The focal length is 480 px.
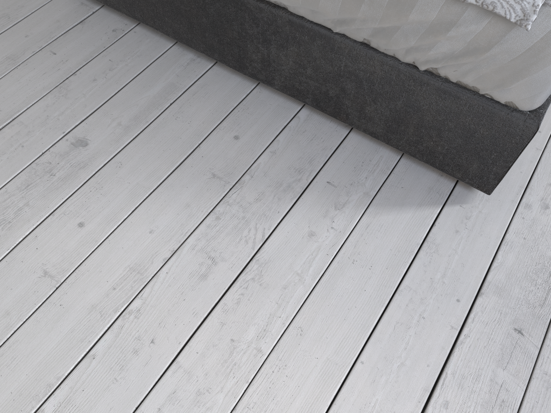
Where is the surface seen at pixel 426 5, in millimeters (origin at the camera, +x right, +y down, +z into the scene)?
(324, -428, 1022)

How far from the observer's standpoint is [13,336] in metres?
1.10

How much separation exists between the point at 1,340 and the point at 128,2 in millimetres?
1124

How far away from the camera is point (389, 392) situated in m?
1.06

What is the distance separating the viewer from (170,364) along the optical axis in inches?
42.9

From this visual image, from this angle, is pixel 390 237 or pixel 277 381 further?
pixel 390 237

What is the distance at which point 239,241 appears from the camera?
1253 millimetres

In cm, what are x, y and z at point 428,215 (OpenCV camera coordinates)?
(42, 3, 131)

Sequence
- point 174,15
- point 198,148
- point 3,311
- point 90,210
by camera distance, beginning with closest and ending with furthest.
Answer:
point 3,311 → point 90,210 → point 198,148 → point 174,15

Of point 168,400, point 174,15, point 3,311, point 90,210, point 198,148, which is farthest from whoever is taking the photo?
point 174,15

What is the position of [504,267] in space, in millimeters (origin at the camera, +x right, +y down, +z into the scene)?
(592, 162, 1231)

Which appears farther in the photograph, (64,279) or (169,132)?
(169,132)

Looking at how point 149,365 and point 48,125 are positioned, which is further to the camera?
point 48,125

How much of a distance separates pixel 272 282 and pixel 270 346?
0.16 metres

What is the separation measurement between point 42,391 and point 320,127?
1.01 m

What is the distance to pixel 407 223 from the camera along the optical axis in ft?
4.25

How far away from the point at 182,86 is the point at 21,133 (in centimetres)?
50

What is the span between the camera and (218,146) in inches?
56.0

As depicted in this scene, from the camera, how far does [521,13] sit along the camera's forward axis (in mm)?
934

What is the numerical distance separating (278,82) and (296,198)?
1.26 ft

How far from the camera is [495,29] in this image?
99 cm

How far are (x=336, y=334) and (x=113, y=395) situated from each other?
20.3 inches

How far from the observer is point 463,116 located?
3.82 feet
